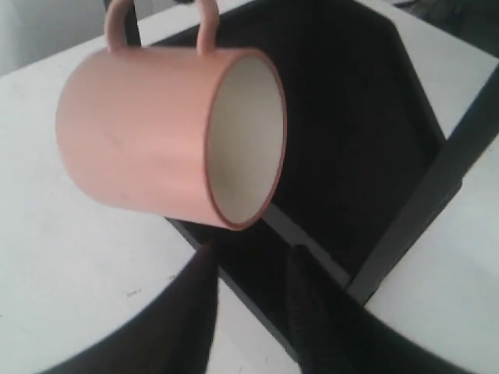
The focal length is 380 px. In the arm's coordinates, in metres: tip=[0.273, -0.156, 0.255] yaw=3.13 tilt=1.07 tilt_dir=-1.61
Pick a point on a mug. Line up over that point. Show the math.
Mug: pixel (157, 132)
Going straight down, the gripper lands: below the picture
Error right in the picture ≈ -0.039 m
Error up in the picture ≈ 0.062 m
Picture right, in the arm's axes = (cos(yaw), sin(yaw)) = (cos(3.13), sin(3.13)) = (-1.000, 0.012)
Picture up, in the arm's axes = (-sin(yaw), cos(yaw)) = (-0.012, -1.000)
Move = error right × picture right + error up × picture up = -0.039 × (-1.000, 0.012) + 0.062 × (-0.012, -1.000) = (0.038, -0.062) m
Goal = tip + move = (0.273, -0.156) + (0.038, -0.062) = (0.311, -0.218) m
Distance to move = √(0.038² + (-0.062)²) = 0.073 m
Lined up already (within 0.02 m)? 0.073 ≥ 0.02, so no
